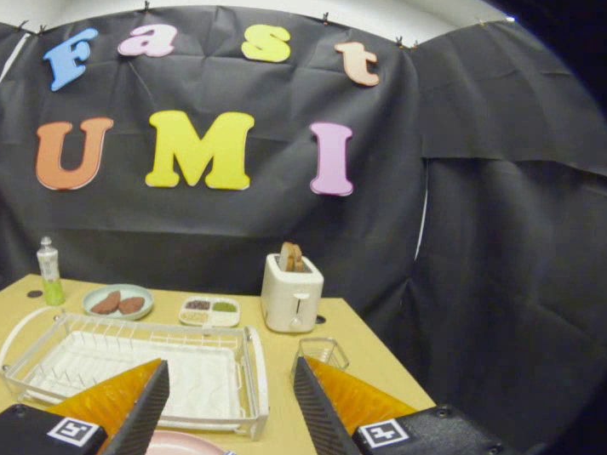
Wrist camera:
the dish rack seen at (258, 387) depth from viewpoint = 0.290 m
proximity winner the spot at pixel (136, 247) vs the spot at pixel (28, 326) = The spot at pixel (28, 326)
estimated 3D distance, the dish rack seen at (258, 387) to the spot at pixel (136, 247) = 0.720 m
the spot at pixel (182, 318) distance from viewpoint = 0.581 m
